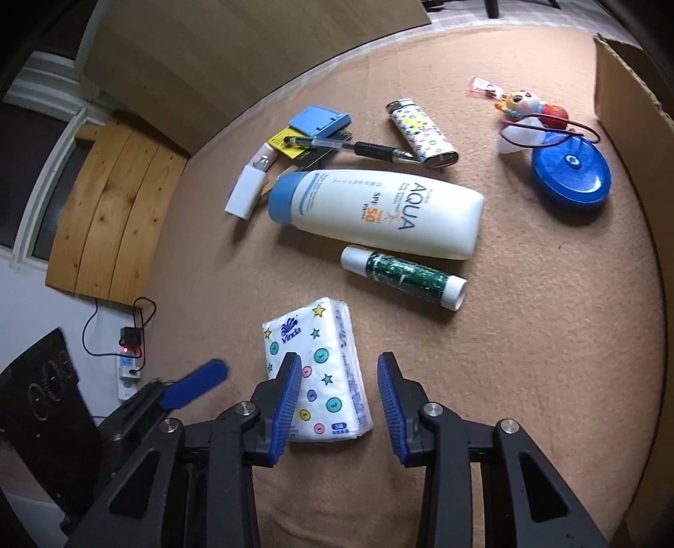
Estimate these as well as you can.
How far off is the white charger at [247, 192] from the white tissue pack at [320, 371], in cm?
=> Estimated: 16.9 cm.
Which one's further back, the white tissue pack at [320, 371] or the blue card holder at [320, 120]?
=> The blue card holder is deeper.
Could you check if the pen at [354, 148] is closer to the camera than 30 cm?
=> yes
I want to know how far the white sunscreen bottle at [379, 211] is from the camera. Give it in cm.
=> That's 12.6 cm.
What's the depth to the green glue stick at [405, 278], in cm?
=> I'd say 12.3 cm.
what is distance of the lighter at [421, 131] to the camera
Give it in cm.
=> I'd estimate 13.0 cm.
